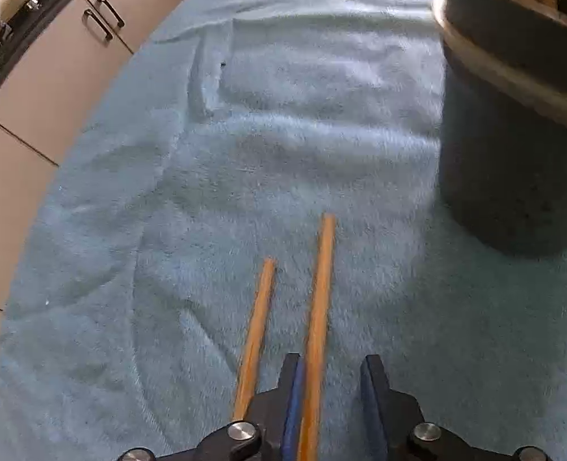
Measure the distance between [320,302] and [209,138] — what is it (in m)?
0.12

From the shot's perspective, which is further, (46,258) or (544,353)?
(46,258)

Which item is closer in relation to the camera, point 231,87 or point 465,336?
point 465,336

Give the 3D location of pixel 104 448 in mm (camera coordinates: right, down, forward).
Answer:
(-101, 110, 141)

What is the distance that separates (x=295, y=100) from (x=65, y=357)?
20.1cm

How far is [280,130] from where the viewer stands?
17.7 cm

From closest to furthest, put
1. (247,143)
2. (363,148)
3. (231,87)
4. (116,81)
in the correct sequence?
(363,148) < (247,143) < (231,87) < (116,81)

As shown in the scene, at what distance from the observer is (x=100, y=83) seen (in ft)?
2.65

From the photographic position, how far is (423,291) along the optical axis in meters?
0.12

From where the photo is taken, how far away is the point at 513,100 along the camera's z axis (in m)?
0.06

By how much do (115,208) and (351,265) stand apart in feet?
0.49

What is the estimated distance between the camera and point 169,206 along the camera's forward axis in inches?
7.18

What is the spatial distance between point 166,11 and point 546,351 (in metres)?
1.22

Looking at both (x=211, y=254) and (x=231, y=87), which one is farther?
(x=231, y=87)

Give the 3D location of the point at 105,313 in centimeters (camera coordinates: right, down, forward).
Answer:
(-10.0, 4.2, 17.1)

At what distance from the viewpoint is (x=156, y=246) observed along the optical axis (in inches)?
6.88

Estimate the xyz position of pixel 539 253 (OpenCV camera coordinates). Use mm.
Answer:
(97, 6, 106)

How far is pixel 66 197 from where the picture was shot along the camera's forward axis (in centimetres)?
22.7

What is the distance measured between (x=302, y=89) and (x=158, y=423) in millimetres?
188

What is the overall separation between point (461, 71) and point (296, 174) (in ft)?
0.32

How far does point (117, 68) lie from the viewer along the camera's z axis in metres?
0.84

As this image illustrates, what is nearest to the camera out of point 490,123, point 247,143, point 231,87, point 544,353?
point 490,123

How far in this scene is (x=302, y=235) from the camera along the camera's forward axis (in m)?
0.15
